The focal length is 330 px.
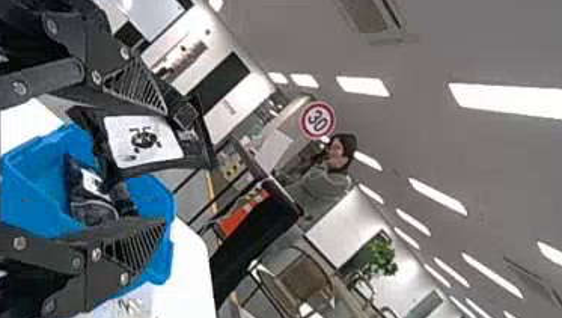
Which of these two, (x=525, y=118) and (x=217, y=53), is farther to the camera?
(x=217, y=53)

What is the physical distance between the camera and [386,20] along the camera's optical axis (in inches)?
116.96

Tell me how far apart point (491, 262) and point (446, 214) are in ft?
3.109

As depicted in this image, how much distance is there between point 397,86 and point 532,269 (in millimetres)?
2896

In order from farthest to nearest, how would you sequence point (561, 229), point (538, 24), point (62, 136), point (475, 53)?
point (561, 229) → point (475, 53) → point (538, 24) → point (62, 136)

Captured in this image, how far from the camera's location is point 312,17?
13.114 ft

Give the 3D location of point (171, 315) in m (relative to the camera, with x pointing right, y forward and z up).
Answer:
(-0.171, 0.498, -0.244)

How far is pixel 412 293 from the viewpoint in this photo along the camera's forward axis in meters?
7.337

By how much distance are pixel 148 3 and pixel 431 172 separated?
204.74 inches

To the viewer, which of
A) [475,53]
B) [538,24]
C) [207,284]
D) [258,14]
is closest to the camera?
[207,284]

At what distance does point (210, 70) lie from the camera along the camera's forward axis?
6.612 meters

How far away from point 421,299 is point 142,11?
806.4cm

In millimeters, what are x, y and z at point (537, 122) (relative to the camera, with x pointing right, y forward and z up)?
(1970, 2554, 278)

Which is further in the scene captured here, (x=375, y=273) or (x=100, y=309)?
(x=375, y=273)

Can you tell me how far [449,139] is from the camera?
141.74 inches

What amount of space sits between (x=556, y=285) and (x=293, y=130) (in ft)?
13.019

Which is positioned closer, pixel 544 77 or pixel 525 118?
pixel 544 77

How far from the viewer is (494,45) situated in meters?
2.302

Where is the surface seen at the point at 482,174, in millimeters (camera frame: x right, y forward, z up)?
(2184, 3576, -164)

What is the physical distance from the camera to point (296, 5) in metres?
4.103

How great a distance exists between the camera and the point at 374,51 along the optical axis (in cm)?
353.6

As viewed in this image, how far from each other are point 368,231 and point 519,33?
6.218 metres

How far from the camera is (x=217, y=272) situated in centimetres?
195.8
